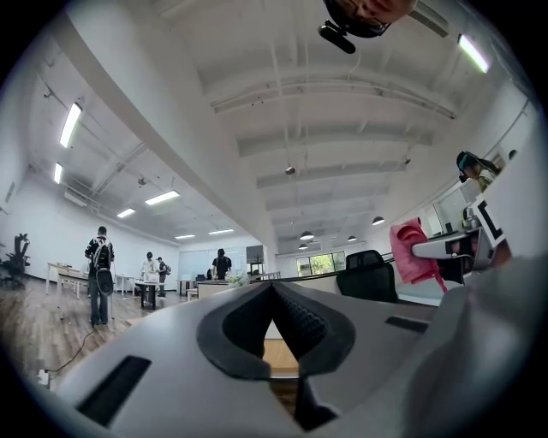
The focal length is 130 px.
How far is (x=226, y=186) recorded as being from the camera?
202.1cm

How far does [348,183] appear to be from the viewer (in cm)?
394.2

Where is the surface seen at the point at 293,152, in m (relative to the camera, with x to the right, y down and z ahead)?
(0.542, -1.608, 2.834)

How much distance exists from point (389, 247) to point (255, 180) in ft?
18.961

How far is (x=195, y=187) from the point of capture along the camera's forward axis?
149.9 cm

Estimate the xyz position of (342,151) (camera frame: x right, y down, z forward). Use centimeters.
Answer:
(184.1, -176.5, 284.8)

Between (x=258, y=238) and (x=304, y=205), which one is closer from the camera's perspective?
(x=258, y=238)

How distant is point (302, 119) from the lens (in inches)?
81.84

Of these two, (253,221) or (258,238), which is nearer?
(253,221)

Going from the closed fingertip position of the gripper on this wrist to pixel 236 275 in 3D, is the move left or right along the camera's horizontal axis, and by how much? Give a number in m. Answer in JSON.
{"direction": "left", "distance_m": 0.246}

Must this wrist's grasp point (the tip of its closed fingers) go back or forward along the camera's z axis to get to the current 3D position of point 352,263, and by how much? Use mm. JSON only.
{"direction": "forward", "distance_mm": 854}

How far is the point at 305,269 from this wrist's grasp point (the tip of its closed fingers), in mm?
5941

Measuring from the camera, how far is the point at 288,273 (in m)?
5.574

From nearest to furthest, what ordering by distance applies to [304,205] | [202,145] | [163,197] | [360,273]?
[360,273]
[202,145]
[163,197]
[304,205]

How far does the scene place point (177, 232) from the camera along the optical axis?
5.334m

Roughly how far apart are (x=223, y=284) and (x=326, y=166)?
12.604 ft

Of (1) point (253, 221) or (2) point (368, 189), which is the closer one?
(1) point (253, 221)

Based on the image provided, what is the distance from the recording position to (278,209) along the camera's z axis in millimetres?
4811

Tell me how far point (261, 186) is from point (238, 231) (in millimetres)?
2792

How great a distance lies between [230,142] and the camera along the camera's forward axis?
2.238 metres

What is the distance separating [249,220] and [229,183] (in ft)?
3.645

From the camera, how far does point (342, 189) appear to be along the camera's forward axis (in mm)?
4232

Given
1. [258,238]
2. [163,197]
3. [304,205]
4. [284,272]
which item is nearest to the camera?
[163,197]

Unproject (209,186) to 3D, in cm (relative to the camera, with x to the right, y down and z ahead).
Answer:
(-78.2, -44.1, 154.3)

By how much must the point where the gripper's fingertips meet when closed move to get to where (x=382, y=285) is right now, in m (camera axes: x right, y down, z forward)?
(0.905, 0.478, 0.684)

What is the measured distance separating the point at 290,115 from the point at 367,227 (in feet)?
19.148

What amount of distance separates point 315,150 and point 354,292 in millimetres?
3032
